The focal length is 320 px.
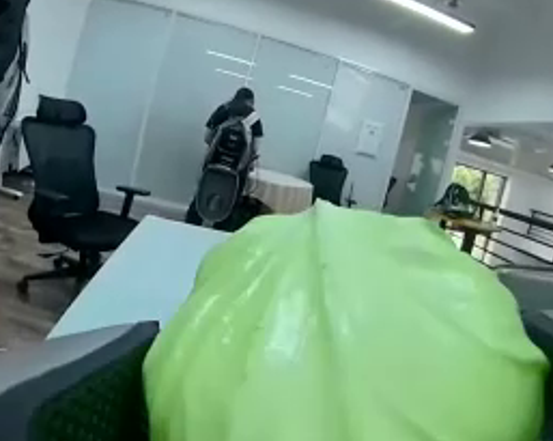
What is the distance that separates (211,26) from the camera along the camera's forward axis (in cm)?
324.2

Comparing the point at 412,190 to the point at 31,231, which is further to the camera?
the point at 412,190

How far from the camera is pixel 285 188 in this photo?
296.2cm

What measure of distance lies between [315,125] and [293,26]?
1.199 meters

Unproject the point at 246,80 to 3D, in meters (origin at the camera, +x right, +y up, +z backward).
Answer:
(-0.372, 1.561, -3.465)

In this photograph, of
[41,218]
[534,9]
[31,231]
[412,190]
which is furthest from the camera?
[412,190]

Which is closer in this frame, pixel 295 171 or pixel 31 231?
pixel 31 231

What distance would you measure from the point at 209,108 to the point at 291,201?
147.1cm

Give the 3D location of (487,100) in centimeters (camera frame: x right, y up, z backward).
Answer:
(274.8, 154.3, -350.0)

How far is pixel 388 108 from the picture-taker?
376.0 centimetres

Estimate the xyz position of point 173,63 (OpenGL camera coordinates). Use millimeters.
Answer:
(-1187, 1694, -3318)

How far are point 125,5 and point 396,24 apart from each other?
3256 millimetres

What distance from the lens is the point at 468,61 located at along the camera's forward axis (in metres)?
3.646

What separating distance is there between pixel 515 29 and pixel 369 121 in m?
2.388

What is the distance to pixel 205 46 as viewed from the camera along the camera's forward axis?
3.300 metres

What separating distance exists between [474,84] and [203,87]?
3.635 meters

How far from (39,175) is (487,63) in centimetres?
495.8

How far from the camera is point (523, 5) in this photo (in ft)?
8.488

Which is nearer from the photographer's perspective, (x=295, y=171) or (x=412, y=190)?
(x=295, y=171)

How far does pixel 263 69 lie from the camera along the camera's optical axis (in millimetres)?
3450

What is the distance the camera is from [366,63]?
3.538 metres

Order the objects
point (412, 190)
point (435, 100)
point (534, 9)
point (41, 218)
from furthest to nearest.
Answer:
point (412, 190) → point (435, 100) → point (534, 9) → point (41, 218)

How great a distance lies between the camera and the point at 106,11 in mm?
3053
